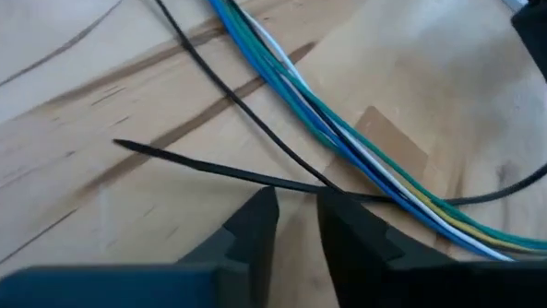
<question>What's the depth to the spot at [279, 87] in cm? Reply in plain English.</question>
<answer>Approximately 14.0 cm.</answer>
<question>camera distance: the spot at [434, 144] less than the spot at [391, 213]? Reply YES or NO.</question>
<answer>NO.</answer>
<question>Depth order question: does the spot at [482, 8] come after the spot at [105, 215] going away from the camera? Reply YES or NO.</question>
<answer>YES.</answer>
<question>How far into the scene is the spot at [528, 181], counting from the camera in cm? Reply in plain English.</question>
<answer>19.6 cm.</answer>
<question>Estimate the camera's range to the spot at [395, 244]. Report lengths in cm. Reply in plain English.</question>
<answer>About 6.5 cm.</answer>
<question>What is the distance between the spot at [391, 213] and the spot at [279, 87], measured point to point in cm? Reply in plain English.</question>
<answer>About 7.8 cm apart.</answer>
